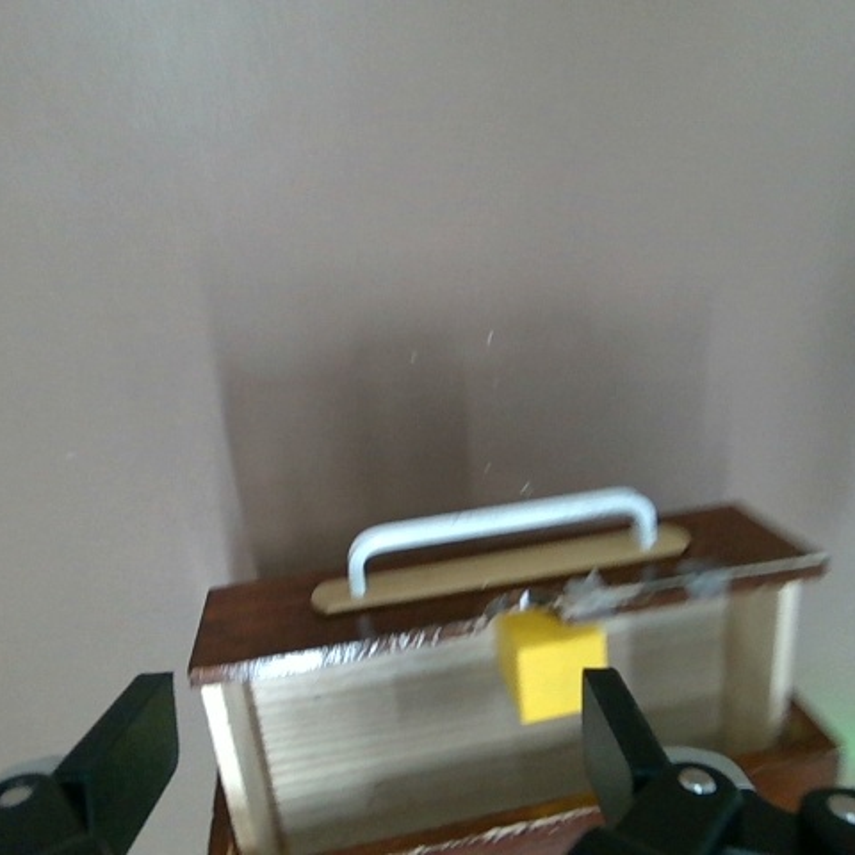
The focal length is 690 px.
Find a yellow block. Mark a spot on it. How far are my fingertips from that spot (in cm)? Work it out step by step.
Where the fingertips would meet: at (379, 681), depth ≈ 16.4 cm
Yellow block: at (545, 654), depth ≈ 34.5 cm
Ahead = object depth − fingertip depth = 34.5 − 16.4 = 18.1 cm
Right of the fingertips ≈ 7.1 cm
Down from the fingertips ≈ 5.3 cm
Total distance = √(ahead² + right² + down²) = √(18.1² + 7.1² + 5.3²) = 20.2 cm
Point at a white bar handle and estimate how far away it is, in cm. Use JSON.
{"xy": [569, 508], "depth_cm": 35.9}
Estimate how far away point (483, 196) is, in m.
0.445
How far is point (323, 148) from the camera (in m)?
0.419
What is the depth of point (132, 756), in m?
0.127
